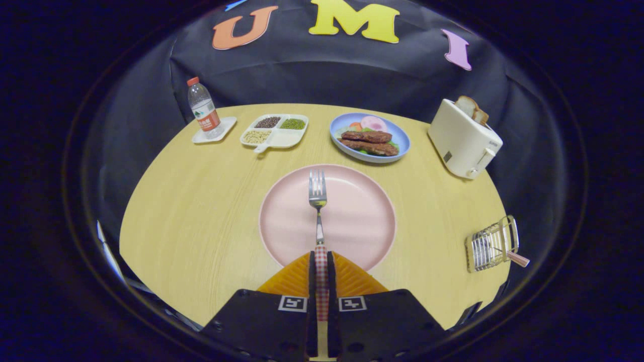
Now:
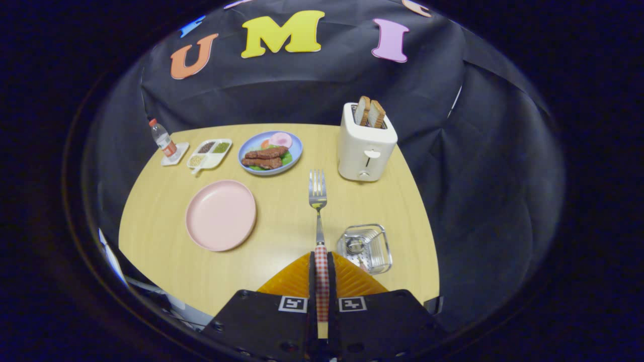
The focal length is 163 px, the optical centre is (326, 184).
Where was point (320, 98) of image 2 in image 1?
[396, 89]
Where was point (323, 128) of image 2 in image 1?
[407, 121]
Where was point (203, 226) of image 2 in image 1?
[292, 240]
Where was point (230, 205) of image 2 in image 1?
[341, 203]
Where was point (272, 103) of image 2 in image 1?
[344, 86]
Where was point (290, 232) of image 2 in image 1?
[428, 235]
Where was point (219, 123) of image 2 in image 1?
[271, 102]
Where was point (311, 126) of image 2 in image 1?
[393, 117]
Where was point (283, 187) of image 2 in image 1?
[401, 180]
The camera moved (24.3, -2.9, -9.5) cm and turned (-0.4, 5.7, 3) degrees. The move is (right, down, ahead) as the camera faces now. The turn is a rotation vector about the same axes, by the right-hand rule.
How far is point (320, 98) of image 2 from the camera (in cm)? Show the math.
Match in image 1: (396, 89)
Lens distortion: too large to triangulate
Depth ≈ 62.5 cm
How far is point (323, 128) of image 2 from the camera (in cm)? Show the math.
Match in image 1: (407, 121)
Lens distortion: too large to triangulate
Depth ≈ 62.6 cm
